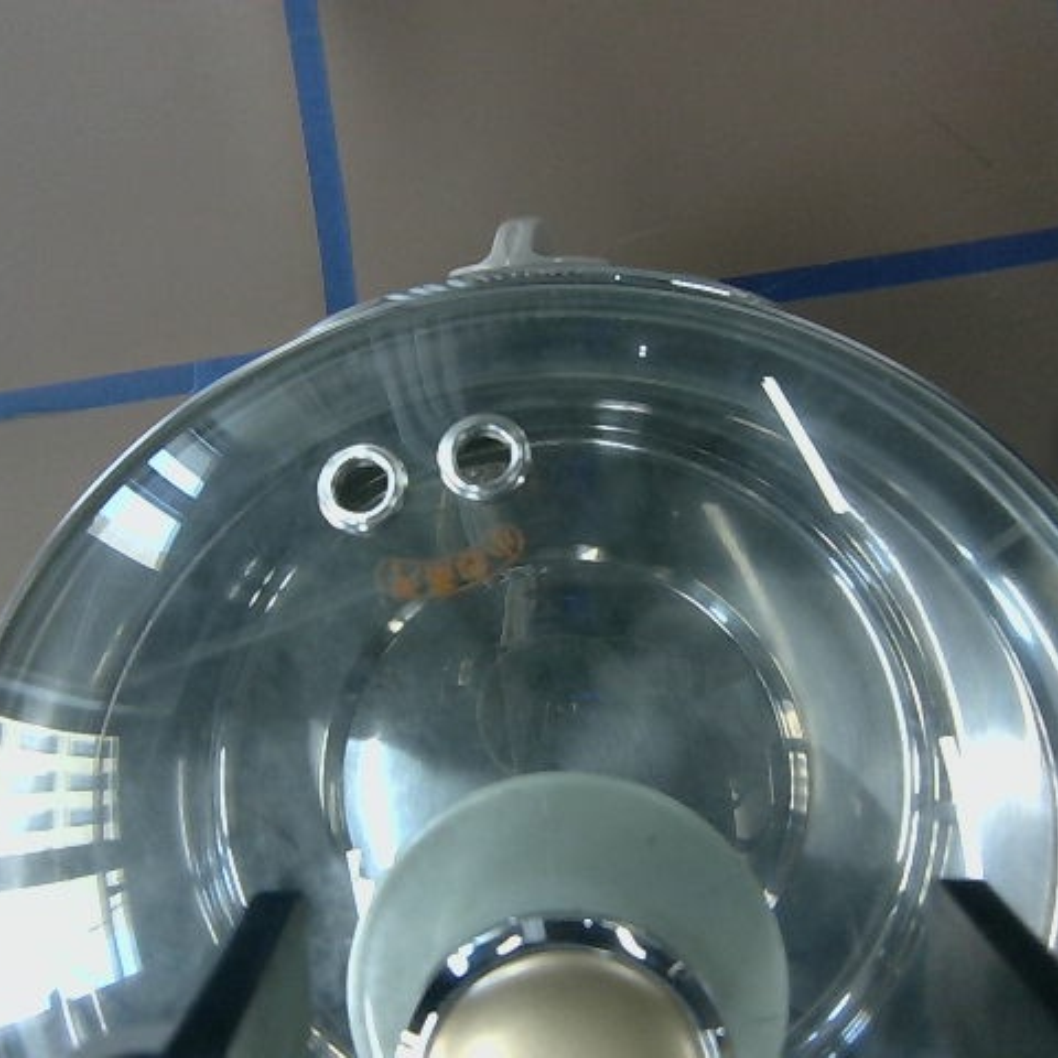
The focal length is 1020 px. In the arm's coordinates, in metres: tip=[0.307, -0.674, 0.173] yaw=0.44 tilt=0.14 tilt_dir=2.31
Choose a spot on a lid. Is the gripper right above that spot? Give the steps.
Lid: pixel (624, 627)
Spot straight below the gripper: (611, 904)
Offset right in the picture: about 0.007 m
Offset up in the picture: about 0.036 m
Picture right, in the arm's axes = (cos(yaw), sin(yaw)) = (cos(0.44), sin(0.44)) = (0.905, 0.426)
Picture up, in the arm's axes = (-sin(yaw), cos(yaw)) = (-0.426, 0.905)
Move = offset right * picture right + offset up * picture up = 0.007 * (0.905, 0.426) + 0.036 * (-0.426, 0.905) = (-0.009, 0.036) m
Target = tip + move = (0.307, -0.674) + (-0.009, 0.036) = (0.298, -0.638) m
Distance to move = sqrt((-0.009)^2 + 0.036^2) = 0.037 m
Lined up (within 0.02 m)? 0.037 >= 0.02, so no
